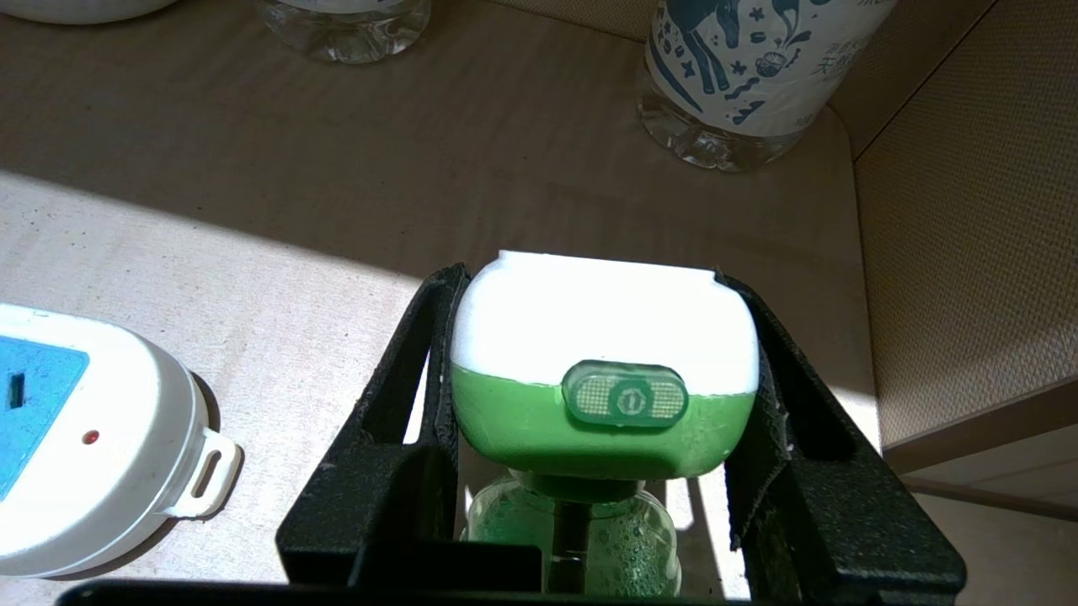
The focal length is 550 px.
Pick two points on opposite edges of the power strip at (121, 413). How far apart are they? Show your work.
True size ~ 5.0 cm
Edges: (121, 327), (121, 555)
Apparent size = 555 - 327 = 228 px
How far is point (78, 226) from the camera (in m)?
0.164
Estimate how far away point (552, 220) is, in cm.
18.7
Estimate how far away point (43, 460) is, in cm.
10.7
